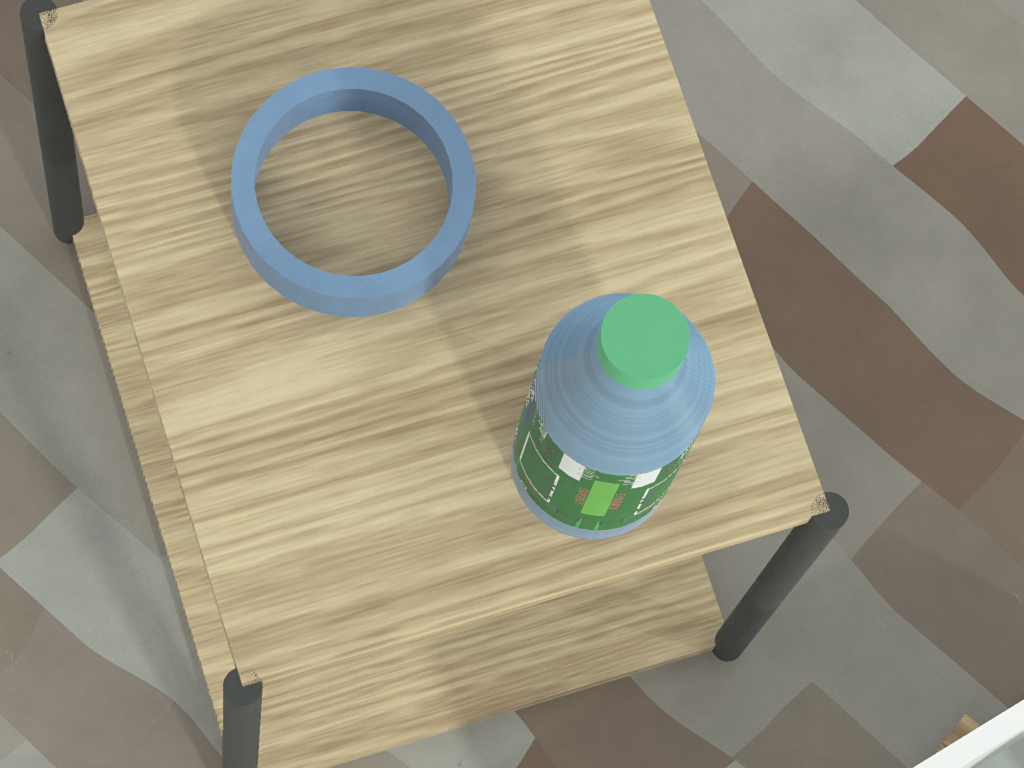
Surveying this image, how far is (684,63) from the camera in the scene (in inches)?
61.74

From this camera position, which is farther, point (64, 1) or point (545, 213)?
point (64, 1)

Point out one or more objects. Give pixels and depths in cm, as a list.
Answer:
- bottle [611, 414]: 110.1 cm

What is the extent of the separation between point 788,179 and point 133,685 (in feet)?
1.30

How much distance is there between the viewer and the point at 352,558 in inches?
47.87

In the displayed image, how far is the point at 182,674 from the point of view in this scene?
146.4cm

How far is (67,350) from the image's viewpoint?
1.50 m

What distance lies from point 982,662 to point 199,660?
363 mm

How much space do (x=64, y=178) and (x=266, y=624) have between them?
30.7cm

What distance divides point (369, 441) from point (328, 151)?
118mm

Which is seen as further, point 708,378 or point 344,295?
point 344,295

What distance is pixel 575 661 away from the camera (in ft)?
4.82

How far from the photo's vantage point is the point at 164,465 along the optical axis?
147.9 centimetres

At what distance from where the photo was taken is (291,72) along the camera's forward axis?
4.159ft

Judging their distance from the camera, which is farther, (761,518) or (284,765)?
(284,765)

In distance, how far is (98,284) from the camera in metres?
1.50

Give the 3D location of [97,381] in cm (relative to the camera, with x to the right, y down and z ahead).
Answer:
(-19.3, -0.1, 149.9)

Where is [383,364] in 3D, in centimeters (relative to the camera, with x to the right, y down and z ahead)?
(-4.9, -0.7, 123.8)
